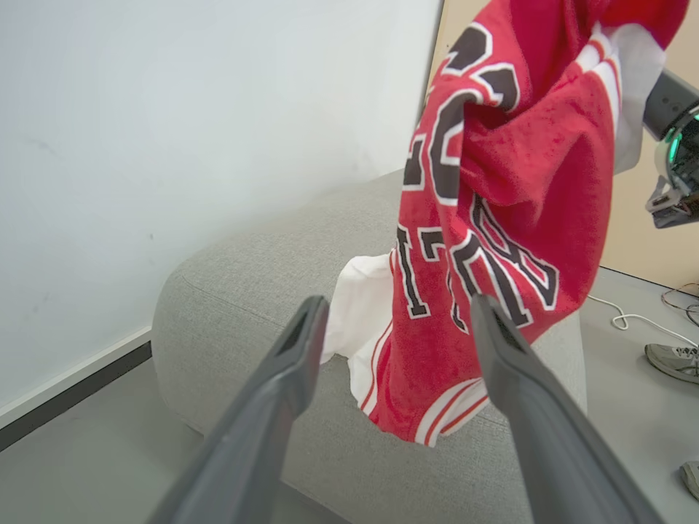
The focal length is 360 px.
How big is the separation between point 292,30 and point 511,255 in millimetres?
863

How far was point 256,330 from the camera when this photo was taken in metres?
0.42

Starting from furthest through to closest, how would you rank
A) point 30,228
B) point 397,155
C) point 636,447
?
point 397,155 > point 636,447 > point 30,228

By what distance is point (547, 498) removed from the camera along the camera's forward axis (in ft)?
0.18

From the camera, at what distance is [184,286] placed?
1.548 feet

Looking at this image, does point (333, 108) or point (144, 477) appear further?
point (333, 108)

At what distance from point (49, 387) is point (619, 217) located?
1860 millimetres

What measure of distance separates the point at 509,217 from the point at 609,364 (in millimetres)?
1076

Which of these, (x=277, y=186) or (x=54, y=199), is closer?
(x=54, y=199)

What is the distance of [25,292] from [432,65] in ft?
4.89

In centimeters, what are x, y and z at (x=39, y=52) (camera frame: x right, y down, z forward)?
(-38.2, -25.9, 46.9)

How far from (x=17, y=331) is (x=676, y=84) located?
30.59 inches

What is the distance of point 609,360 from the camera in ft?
3.05

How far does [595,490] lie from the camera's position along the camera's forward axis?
49mm

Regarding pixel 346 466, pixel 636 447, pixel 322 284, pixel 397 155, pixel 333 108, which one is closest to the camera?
pixel 346 466

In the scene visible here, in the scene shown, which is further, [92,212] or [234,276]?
[92,212]

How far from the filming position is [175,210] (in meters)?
0.72

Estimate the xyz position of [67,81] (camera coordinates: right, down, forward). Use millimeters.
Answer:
(-373, -240, 505)

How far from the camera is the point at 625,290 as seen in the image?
1.33 meters

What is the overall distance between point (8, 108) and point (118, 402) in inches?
19.31

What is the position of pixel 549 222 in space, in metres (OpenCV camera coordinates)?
(0.082, -0.017, 0.138)

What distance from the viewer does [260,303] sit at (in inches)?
17.05

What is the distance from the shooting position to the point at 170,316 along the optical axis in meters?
0.47
